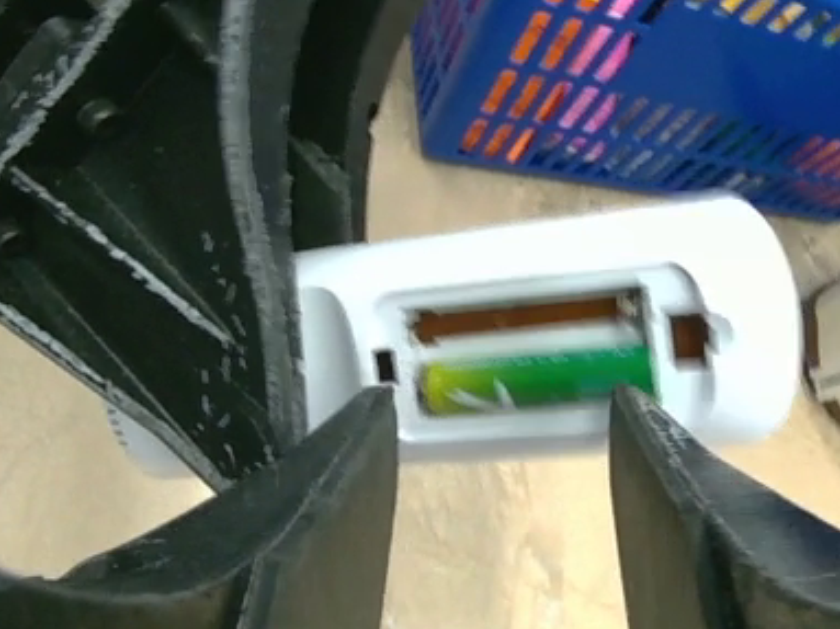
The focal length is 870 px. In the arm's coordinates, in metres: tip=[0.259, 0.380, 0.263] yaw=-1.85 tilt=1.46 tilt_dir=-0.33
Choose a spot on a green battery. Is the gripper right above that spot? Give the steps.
Green battery: at (496, 384)
Where the gripper would land: (480, 425)
Error right in the image ≈ 0.002 m
Error up in the image ≈ 0.006 m
Image right, in the arm's axes = (cos(yaw), sin(yaw)) = (cos(-1.85), sin(-1.85)) = (-0.276, -0.961)
Image up, in the arm's axes = (-sin(yaw), cos(yaw)) = (0.961, -0.276)
Move = error right * image right + error up * image up = 0.002 * (-0.276, -0.961) + 0.006 * (0.961, -0.276) = (0.005, -0.004) m
Target = tip + move = (0.259, 0.380) + (0.005, -0.004) = (0.264, 0.376) m
Distance to move = sqrt(0.005^2 + (-0.004)^2) = 0.006 m
Lined up (within 0.02 m)? 0.006 < 0.02, so yes
